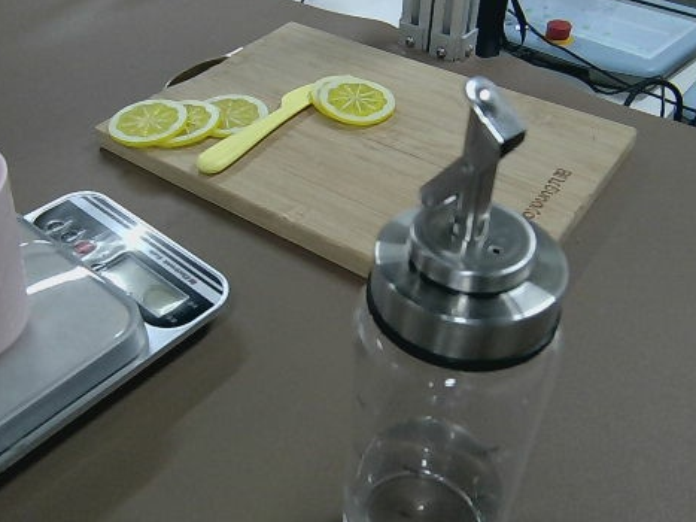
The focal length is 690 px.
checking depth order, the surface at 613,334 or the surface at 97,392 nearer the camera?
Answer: surface at 97,392
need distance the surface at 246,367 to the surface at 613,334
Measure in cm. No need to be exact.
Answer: 20
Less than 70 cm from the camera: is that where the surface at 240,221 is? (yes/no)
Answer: yes
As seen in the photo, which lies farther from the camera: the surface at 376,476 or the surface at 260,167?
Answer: surface at 260,167
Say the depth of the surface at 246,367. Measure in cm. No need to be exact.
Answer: 36
